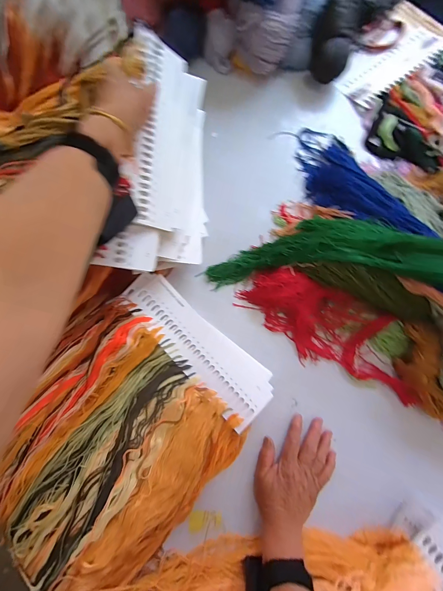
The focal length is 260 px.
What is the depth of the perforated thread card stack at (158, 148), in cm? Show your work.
Opposite edges: (152, 31), (109, 267)
Real span ≈ 36.9 cm
Apparent span = sqrt((152 - 109)^2 + (267 - 31)^2) = 240 px
Depth = focal length * real span / apparent span = 260 * 36.9 / 240 = 40.0 cm
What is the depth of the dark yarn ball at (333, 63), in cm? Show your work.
Opposite edges: (347, 38), (314, 79)
Real span ≈ 10.6 cm
Apparent span = sqrt((347 - 314)^2 + (79 - 38)^2) = 53 px
Depth = focal length * real span / apparent span = 260 * 10.6 / 53 = 52.0 cm
